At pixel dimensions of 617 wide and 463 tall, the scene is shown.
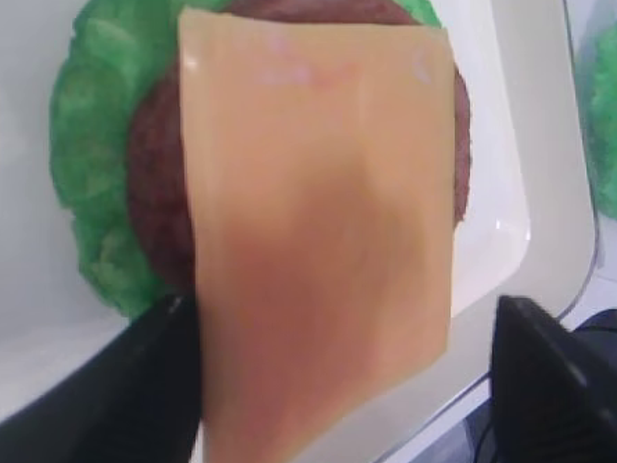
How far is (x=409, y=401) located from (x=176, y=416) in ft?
0.470

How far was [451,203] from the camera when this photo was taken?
167 millimetres

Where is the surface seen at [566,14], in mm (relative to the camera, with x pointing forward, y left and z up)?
(223, -88, 74)

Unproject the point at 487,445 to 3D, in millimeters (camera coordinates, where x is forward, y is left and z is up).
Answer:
(639, -164, -194)

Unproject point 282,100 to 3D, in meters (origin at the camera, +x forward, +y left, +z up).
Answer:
(0.124, 0.005, 0.024)

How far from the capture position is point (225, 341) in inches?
4.86

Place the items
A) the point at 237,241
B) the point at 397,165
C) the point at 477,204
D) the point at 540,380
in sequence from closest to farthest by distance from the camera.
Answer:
the point at 540,380 < the point at 237,241 < the point at 397,165 < the point at 477,204

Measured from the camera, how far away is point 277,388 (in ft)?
0.439

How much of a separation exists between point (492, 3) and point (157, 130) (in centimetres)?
14.7

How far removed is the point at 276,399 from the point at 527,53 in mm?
165

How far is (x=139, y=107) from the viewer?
150 mm

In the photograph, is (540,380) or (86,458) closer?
(86,458)

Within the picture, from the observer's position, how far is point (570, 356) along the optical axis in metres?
0.094

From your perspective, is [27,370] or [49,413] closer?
[49,413]

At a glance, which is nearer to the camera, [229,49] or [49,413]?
[49,413]

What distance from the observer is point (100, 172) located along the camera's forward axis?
6.08 inches

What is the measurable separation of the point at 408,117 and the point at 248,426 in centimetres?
7.2

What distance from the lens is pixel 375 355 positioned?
155 millimetres

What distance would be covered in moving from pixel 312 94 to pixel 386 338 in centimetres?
6.0

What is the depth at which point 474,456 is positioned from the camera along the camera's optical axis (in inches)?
24.89

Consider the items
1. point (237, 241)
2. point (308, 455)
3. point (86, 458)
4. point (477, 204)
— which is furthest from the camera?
point (477, 204)

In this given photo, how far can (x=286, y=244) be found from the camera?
0.427 feet

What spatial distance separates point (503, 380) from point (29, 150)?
0.396 ft
